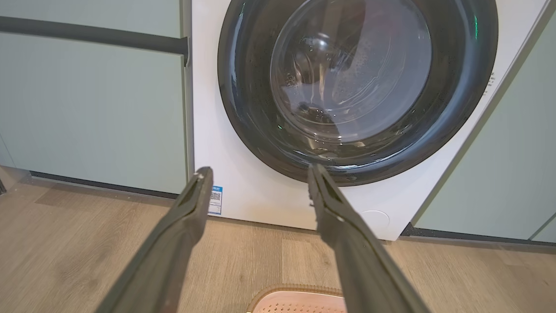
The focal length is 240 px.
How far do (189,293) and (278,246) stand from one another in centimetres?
25.7

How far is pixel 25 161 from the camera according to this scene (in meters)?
0.62

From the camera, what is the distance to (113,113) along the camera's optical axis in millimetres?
524

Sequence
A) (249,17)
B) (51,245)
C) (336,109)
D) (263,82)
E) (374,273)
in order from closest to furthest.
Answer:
(374,273) < (249,17) < (263,82) < (336,109) < (51,245)

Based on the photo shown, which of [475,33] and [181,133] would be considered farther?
[181,133]

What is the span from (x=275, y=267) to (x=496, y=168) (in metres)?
0.61

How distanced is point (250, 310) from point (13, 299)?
52.2 cm

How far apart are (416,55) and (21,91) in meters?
0.85

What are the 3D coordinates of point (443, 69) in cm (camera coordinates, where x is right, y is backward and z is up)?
(30.3, -43.6, 16.0)

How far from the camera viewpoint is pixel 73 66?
1.510ft

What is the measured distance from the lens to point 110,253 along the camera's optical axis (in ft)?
1.94

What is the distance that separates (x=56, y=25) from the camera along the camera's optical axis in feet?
1.35

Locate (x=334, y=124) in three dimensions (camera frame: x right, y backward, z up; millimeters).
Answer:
(124, -532, 71)

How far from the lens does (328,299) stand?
462 mm

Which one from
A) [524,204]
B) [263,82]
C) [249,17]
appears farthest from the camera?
[524,204]

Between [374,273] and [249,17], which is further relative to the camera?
[249,17]

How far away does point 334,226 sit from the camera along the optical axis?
0.08 m

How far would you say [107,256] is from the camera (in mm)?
583

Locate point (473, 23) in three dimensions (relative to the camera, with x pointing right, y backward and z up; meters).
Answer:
(0.324, -0.384, 0.220)

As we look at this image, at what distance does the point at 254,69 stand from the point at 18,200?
0.83 meters

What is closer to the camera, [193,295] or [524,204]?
[193,295]

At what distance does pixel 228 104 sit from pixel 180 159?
228mm

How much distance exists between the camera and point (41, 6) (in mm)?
390
